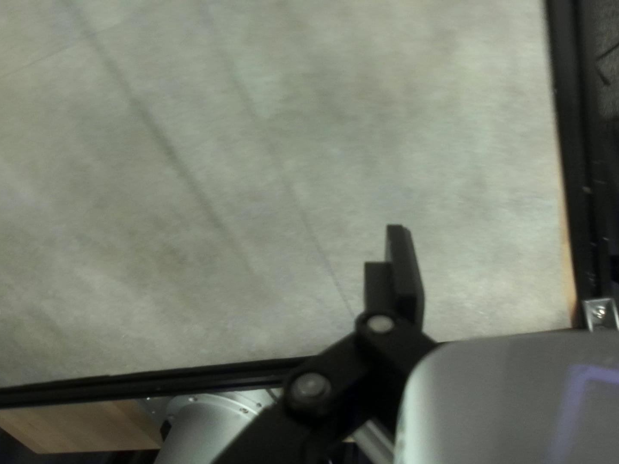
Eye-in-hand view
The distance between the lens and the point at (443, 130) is 262mm.
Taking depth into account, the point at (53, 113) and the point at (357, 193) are 209mm apart.
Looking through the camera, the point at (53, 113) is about 320mm away.
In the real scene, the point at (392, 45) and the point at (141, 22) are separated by 142mm, point to point.
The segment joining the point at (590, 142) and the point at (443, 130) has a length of 81mm.
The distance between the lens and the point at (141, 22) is 268mm.
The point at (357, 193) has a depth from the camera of 301mm.
